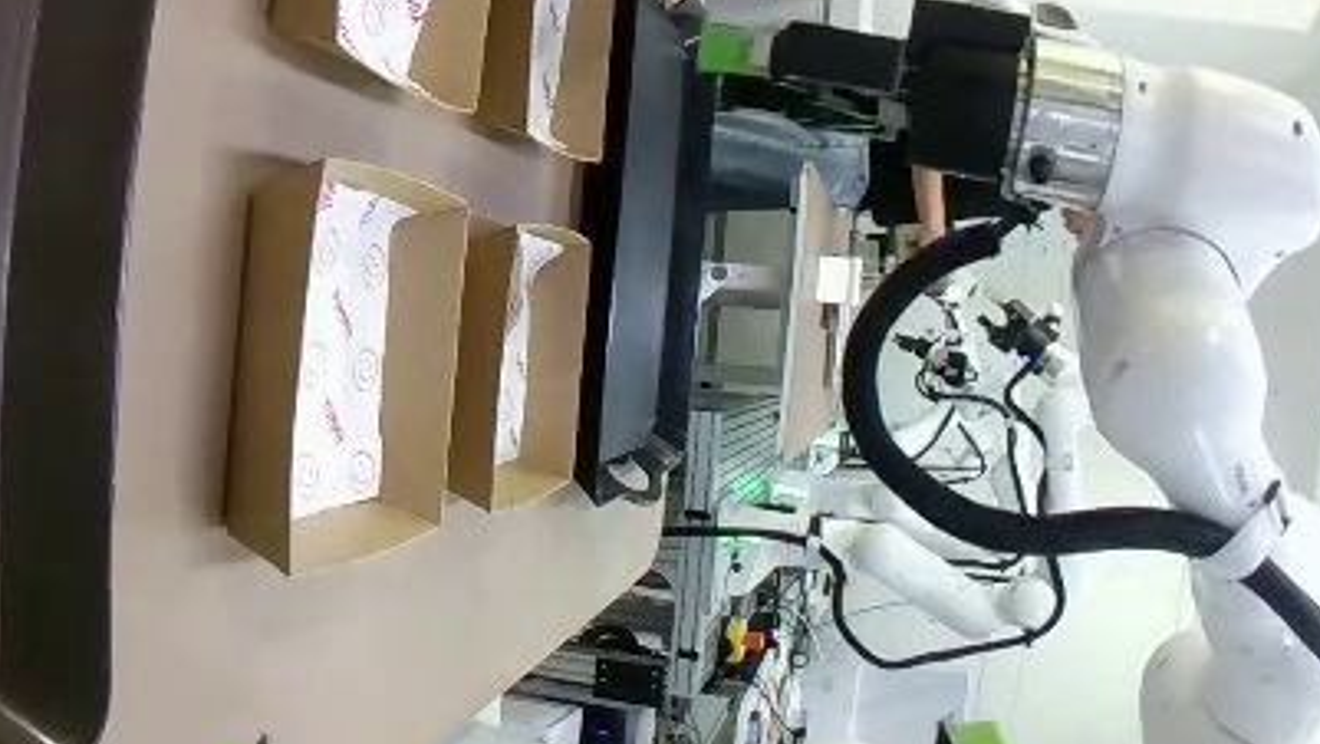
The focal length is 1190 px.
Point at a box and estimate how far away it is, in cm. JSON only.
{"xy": [429, 245], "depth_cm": 51.5}
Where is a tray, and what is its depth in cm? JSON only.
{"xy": [646, 311], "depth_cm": 92.6}
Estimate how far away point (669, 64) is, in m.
0.92
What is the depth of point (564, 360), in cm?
73.1
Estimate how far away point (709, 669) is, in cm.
280.6
